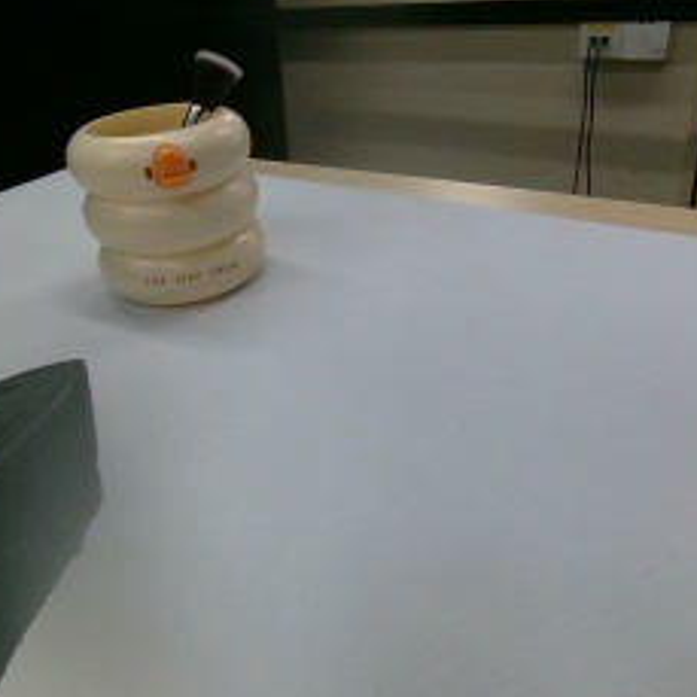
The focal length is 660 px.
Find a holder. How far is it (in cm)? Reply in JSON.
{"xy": [165, 205], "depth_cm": 35.1}
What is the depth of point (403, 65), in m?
1.604
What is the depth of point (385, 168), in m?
1.768
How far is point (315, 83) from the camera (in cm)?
175.4
